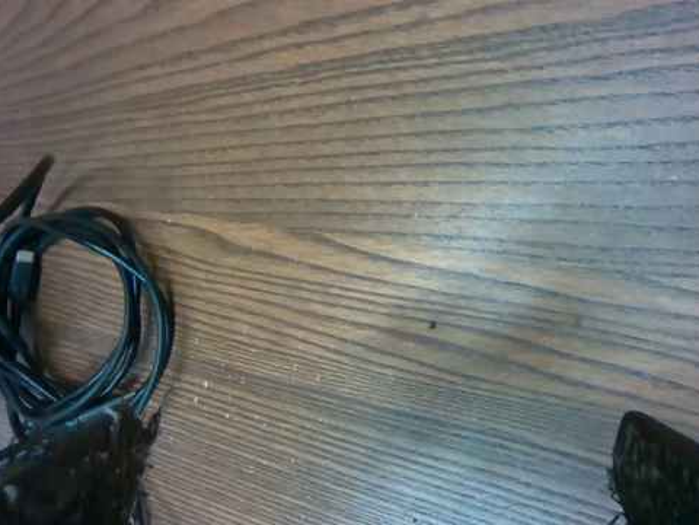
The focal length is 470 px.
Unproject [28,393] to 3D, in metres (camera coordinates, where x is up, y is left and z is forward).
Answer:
(-0.074, 0.181, 0.282)

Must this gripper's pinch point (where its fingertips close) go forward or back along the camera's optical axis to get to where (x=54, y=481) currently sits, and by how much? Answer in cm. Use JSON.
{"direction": "back", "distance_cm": 2.1}

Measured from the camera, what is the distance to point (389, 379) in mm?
210

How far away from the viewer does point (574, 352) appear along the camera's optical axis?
180mm

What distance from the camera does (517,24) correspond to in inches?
7.45

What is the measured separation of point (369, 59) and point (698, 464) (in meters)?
0.20

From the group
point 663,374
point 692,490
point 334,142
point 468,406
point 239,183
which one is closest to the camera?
point 692,490

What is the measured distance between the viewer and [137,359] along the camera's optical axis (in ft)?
0.88

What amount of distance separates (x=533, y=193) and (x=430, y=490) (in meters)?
0.13

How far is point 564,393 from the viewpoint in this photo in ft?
0.59

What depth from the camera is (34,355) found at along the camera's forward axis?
0.30 metres

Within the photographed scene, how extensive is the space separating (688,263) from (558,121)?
7.2 centimetres

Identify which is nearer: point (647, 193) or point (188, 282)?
point (647, 193)

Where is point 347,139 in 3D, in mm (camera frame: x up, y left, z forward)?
(57, 1, 219)

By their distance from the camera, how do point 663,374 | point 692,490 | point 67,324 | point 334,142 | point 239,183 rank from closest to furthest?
point 692,490 → point 663,374 → point 334,142 → point 239,183 → point 67,324

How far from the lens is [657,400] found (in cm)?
16.8

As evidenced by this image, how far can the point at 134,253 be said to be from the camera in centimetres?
26.1

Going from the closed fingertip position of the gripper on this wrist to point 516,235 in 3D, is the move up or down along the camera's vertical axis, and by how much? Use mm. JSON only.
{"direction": "up", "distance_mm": 45}

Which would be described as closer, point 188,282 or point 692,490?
point 692,490

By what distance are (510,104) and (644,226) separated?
0.235ft

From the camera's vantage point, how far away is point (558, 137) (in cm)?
18.2

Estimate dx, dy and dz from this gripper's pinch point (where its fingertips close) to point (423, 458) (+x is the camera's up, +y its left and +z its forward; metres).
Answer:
(-0.051, -0.025, 0.109)

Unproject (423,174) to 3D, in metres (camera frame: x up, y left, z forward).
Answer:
(0.039, -0.032, 0.205)

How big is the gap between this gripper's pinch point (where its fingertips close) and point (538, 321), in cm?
11.4

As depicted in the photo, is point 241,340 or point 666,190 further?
point 241,340

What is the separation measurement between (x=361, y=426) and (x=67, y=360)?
0.19 metres

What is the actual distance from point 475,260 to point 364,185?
6.0 centimetres
